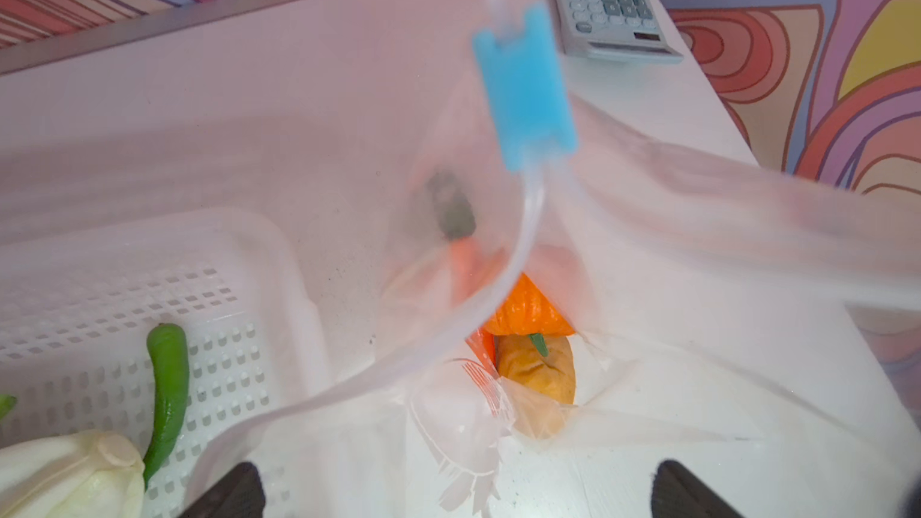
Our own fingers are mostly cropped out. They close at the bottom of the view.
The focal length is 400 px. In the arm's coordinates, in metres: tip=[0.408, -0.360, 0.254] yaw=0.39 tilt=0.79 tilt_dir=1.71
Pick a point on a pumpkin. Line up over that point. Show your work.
Pumpkin: pixel (539, 320)
Going straight down, the gripper lands at: (378, 420)
Gap right in the image ≈ 0.106 m
Gap up in the image ≈ 0.066 m
Image right, in the arm's axes = (cos(yaw), sin(yaw)) = (cos(0.39), sin(0.39)) = (0.925, 0.380)
Image up, in the arm's axes = (-sin(yaw), cos(yaw)) = (-0.380, 0.925)
Move = gap right × image right + gap up × image up = 0.106 × (0.925, 0.380) + 0.066 × (-0.380, 0.925) = (0.073, 0.101) m
Target = tip + move = (0.408, -0.360) + (0.073, 0.101) = (0.481, -0.259) m
Length of the move = √(0.073² + 0.101²) = 0.125 m
Lined up to begin with (within 0.02 m)? 0.125 ≥ 0.02, so no
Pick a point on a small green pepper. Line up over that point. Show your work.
Small green pepper: pixel (167, 343)
Going straight down, the gripper lands at: (378, 420)
Gap right in the image ≈ -0.145 m
Gap up in the image ≈ 0.050 m
Image right, in the arm's axes = (cos(yaw), sin(yaw)) = (cos(0.39), sin(0.39)) = (0.925, 0.380)
Image up, in the arm's axes = (-sin(yaw), cos(yaw)) = (-0.380, 0.925)
Move = gap right × image right + gap up × image up = -0.145 × (0.925, 0.380) + 0.050 × (-0.380, 0.925) = (-0.153, -0.009) m
Target = tip + move = (0.408, -0.360) + (-0.153, -0.009) = (0.255, -0.369) m
Length of the move = √((-0.153)² + (-0.009)²) = 0.153 m
Lined up to begin with (within 0.02 m)? 0.153 ≥ 0.02, so no
